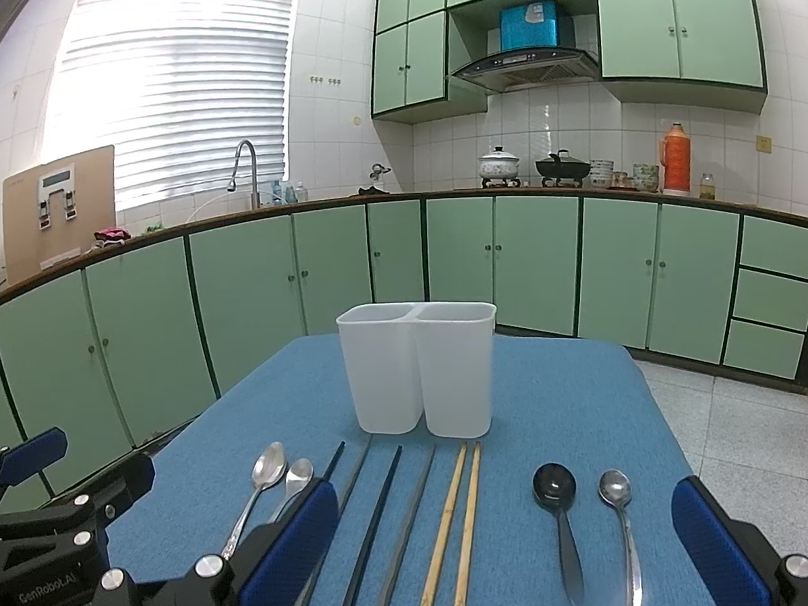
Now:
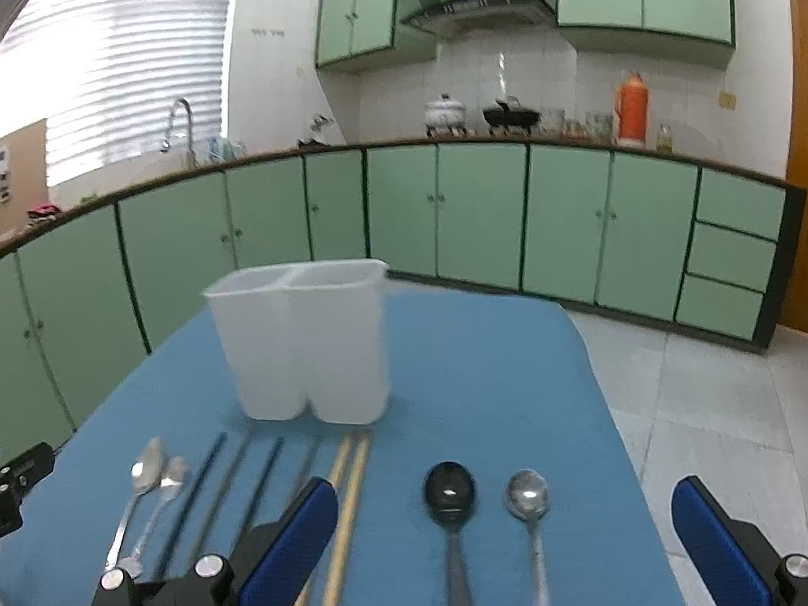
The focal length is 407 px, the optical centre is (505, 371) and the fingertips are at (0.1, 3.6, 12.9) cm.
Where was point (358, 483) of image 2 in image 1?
[476, 481]
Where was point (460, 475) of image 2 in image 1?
[562, 472]
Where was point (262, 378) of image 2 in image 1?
[382, 397]
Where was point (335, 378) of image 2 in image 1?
[449, 399]
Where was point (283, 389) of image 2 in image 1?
[402, 407]
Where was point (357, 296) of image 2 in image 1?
[474, 331]
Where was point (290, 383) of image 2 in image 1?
[408, 402]
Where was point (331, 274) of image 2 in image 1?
[451, 312]
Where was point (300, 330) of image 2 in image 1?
[421, 358]
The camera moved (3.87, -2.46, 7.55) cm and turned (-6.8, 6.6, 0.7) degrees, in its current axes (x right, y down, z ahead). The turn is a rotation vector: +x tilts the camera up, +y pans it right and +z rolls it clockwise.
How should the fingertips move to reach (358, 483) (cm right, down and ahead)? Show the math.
Match in image 1: (476, 481)
Lens distortion: too large to triangulate
Depth ~ 26.0 cm
Right of the camera ~ -10.2 cm
Down from the camera ~ 7.7 cm
Offset = (right, down, depth) - fingertips = (-10.2, 7.7, 26.0) - (0.1, 3.6, 12.9) = (-10.3, 4.1, 13.1) cm
Between the fingers? no
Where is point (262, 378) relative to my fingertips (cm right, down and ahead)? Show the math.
Match in image 1: (382, 397)
Lens distortion: too large to triangulate
Depth ~ 28.9 cm
Right of the camera ~ -19.9 cm
Down from the camera ~ 0.6 cm
Offset = (right, down, depth) - fingertips = (-19.9, 0.6, 28.9) - (0.1, 3.6, 12.9) = (-20.0, -3.0, 16.0) cm
Between the fingers? no
